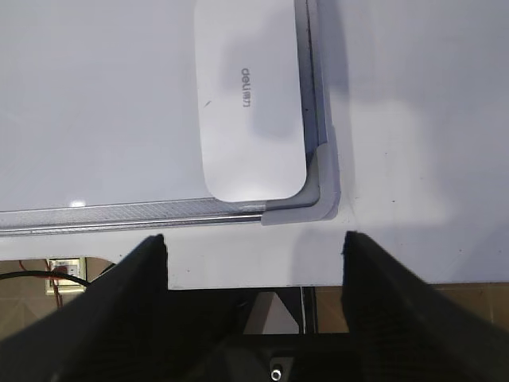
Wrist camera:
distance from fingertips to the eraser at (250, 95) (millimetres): 132
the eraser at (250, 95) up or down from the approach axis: up
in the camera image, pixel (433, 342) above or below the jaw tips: below
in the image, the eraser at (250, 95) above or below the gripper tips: above
